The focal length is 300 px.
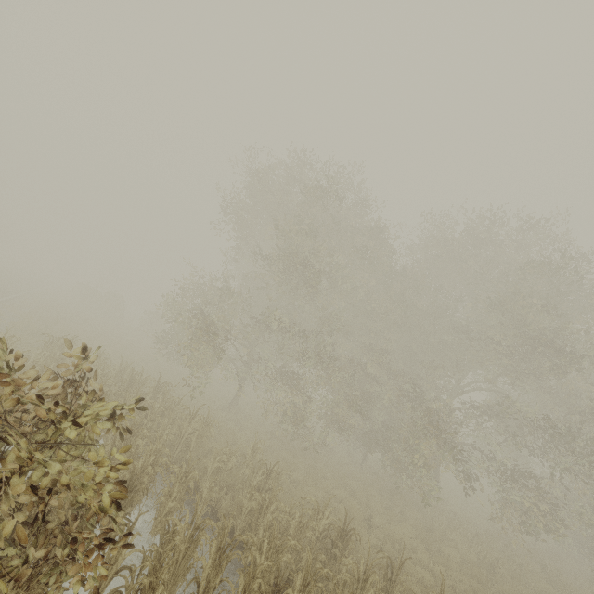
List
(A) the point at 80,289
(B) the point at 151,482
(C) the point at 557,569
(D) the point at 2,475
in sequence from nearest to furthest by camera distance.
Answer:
(D) the point at 2,475
(B) the point at 151,482
(C) the point at 557,569
(A) the point at 80,289

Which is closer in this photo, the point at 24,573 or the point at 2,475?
the point at 2,475

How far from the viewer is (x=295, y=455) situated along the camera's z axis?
1538 centimetres

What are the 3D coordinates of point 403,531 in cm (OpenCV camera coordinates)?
(416, 918, 1163)

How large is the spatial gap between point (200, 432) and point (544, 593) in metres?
14.9

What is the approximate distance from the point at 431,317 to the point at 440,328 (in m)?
0.76

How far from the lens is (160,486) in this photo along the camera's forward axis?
8.80 m

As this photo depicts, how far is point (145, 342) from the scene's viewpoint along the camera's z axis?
3159 cm

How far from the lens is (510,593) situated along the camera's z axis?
10352mm

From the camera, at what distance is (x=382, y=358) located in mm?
15953

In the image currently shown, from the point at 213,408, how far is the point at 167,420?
792cm

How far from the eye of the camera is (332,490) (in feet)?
42.8

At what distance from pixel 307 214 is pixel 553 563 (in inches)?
926

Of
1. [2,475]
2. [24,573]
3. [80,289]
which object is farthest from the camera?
[80,289]

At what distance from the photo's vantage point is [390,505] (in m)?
14.7

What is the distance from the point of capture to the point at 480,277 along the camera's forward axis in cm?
1691

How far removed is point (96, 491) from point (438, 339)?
18.0 m

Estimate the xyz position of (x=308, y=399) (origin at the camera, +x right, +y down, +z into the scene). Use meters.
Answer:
(0.66, 5.84, 16.92)

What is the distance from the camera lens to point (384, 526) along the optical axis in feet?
39.3

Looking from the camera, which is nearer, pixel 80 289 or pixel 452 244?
pixel 452 244

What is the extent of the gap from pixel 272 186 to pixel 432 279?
1312cm

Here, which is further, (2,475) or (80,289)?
(80,289)
